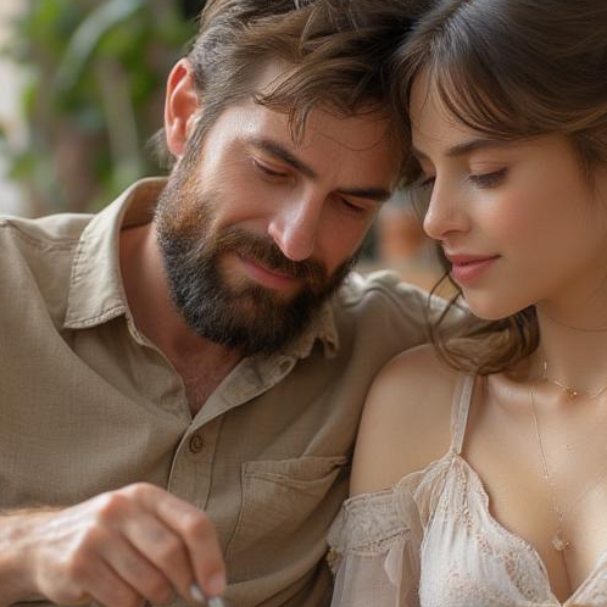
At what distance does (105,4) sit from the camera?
4750 mm

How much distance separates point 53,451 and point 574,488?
561mm

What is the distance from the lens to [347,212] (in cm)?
208

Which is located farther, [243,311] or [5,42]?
[5,42]

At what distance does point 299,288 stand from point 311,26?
0.93 ft

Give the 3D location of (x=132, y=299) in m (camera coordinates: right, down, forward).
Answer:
(-0.20, 0.00, 2.22)

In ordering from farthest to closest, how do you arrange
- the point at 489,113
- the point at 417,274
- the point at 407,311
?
the point at 417,274 → the point at 407,311 → the point at 489,113

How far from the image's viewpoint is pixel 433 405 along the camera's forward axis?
2069 mm

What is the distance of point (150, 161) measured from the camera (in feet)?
15.2

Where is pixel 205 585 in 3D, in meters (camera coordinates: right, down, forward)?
(-0.08, 0.23, 1.56)

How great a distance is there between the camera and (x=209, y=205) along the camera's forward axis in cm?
211

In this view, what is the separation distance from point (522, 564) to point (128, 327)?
0.53 meters

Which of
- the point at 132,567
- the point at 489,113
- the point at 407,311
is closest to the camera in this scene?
the point at 132,567

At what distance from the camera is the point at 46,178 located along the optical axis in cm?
443

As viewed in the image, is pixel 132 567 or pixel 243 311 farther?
pixel 243 311

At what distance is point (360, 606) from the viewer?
1.97 metres

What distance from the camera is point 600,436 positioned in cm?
197

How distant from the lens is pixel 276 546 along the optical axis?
2.09m

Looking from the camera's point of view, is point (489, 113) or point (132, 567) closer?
point (132, 567)

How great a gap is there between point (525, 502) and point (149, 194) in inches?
26.0

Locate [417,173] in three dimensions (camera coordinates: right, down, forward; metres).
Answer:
(0.12, -0.14, 2.08)

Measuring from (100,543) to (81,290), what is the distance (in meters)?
0.61

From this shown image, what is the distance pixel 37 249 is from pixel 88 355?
0.15 m
